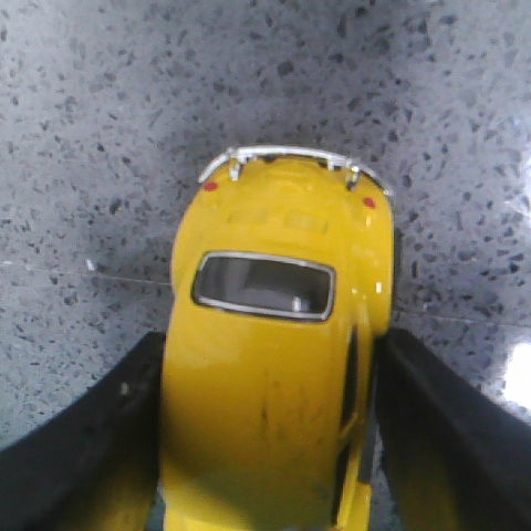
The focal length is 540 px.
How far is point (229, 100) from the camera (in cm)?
12.0
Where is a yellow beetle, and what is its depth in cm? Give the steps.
Position in the image: (282, 260)
Opposite edges: (168, 333), (371, 350)
Size in the image = √((371 - 168)² + (350 - 333)²) = 204 px
Real size ≈ 3.7 cm
Distance from the camera = focal length · real size / size in the image = 540 · 3.7 / 204 = 9.8 cm
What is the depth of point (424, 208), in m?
0.115
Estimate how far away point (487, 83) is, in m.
0.107
